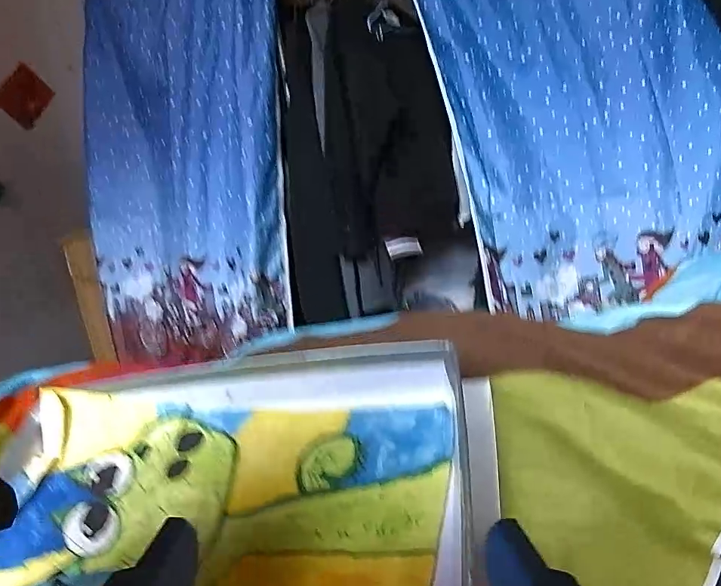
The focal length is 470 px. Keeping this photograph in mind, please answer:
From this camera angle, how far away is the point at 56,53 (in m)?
2.034

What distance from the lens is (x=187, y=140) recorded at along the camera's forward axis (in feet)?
3.399

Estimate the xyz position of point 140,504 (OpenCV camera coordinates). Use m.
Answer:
(-0.145, 0.132, 0.255)

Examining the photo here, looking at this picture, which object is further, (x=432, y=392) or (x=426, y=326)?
(x=426, y=326)

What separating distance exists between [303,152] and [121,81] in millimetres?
605

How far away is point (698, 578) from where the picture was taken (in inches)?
5.47

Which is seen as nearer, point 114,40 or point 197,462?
point 197,462

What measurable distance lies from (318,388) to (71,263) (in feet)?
5.253

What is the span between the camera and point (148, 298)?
1.195m

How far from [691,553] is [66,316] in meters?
2.569

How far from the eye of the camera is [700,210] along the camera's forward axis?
70.7 centimetres

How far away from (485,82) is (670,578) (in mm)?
878

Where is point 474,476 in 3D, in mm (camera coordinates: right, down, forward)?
(56, 86, 206)

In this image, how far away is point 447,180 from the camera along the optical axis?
1038 millimetres

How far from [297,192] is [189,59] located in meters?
0.448

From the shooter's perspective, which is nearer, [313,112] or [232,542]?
[232,542]

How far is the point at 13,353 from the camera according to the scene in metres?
1.773

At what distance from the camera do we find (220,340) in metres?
1.133

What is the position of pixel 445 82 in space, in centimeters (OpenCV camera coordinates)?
(16.6, -42.7, 85.0)

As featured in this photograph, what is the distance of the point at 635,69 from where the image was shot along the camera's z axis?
725 millimetres

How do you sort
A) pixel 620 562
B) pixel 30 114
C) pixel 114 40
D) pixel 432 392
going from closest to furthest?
pixel 620 562 < pixel 432 392 < pixel 114 40 < pixel 30 114

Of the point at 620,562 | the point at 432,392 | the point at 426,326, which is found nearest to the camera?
the point at 620,562

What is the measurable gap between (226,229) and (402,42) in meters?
0.602
